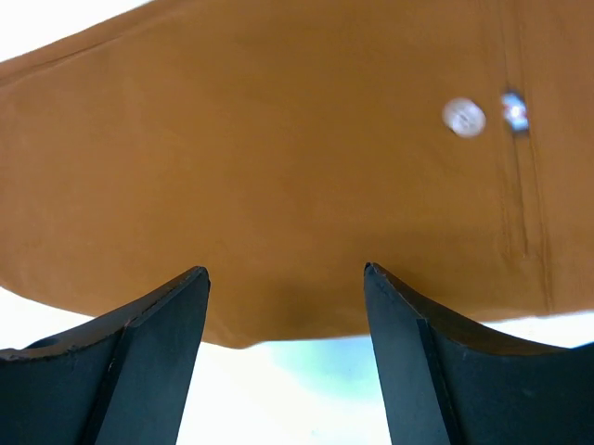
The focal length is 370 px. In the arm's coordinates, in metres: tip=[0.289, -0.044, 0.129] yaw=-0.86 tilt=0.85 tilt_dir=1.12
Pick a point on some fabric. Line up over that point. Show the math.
Fabric: pixel (278, 139)
Going straight down, the gripper lands at: (342, 243)
Gap right in the image ≈ -0.040 m
Gap up in the image ≈ 0.062 m
Image right, in the arm's axes = (cos(yaw), sin(yaw)) = (cos(-0.86), sin(-0.86)) = (0.652, -0.758)
Image up, in the arm's axes = (-sin(yaw), cos(yaw)) = (0.758, 0.652)
Move = gap right × image right + gap up × image up = -0.040 × (0.652, -0.758) + 0.062 × (0.758, 0.652) = (0.021, 0.071) m
New position = tip + move = (0.289, -0.044) + (0.021, 0.071) = (0.310, 0.027) m
Length of the move = √(0.021² + 0.071²) = 0.074 m
Already lined up (within 0.02 m)? 0.074 ≥ 0.02, so no
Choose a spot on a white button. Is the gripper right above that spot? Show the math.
White button: pixel (462, 118)
Going straight down, the gripper lands at: (342, 243)
Gap right in the image ≈ 0.063 m
Gap up in the image ≈ 0.067 m
Image right, in the arm's axes = (cos(yaw), sin(yaw)) = (cos(-0.86), sin(-0.86)) = (0.652, -0.758)
Image up, in the arm's axes = (-sin(yaw), cos(yaw)) = (0.758, 0.652)
Move = gap right × image right + gap up × image up = 0.063 × (0.652, -0.758) + 0.067 × (0.758, 0.652) = (0.092, -0.004) m
New position = tip + move = (0.289, -0.044) + (0.092, -0.004) = (0.381, -0.048) m
Length of the move = √(0.092² + (-0.004)²) = 0.092 m
Lined up (within 0.02 m)? 0.092 ≥ 0.02, so no
